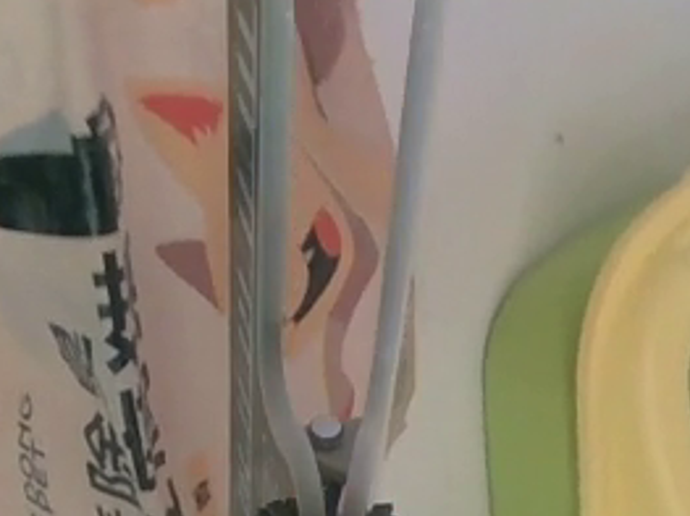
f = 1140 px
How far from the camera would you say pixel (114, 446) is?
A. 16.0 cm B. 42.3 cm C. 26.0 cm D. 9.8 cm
C
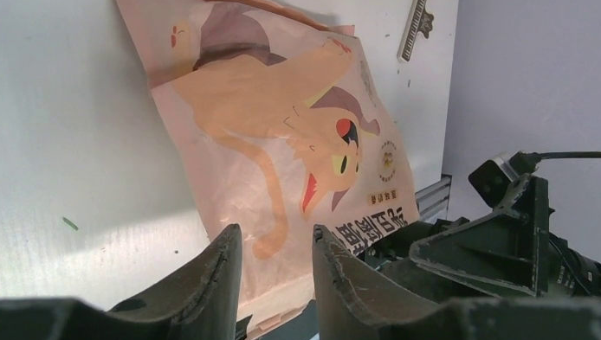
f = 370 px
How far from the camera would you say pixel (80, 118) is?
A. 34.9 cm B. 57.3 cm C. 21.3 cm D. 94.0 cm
C
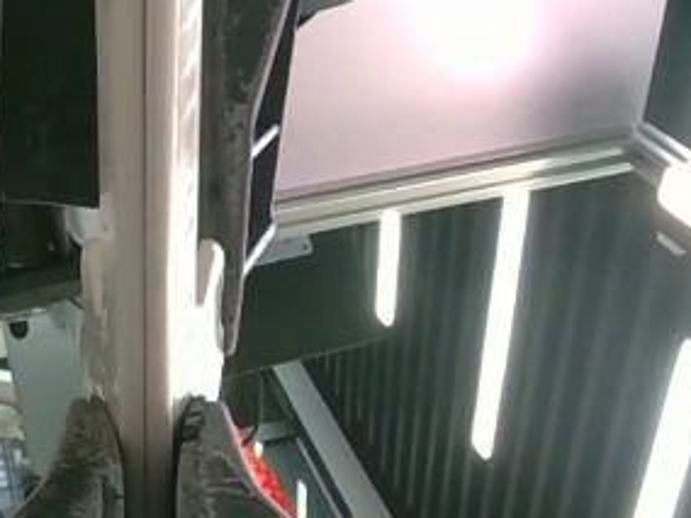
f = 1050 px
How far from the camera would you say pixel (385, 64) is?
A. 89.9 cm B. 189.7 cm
A
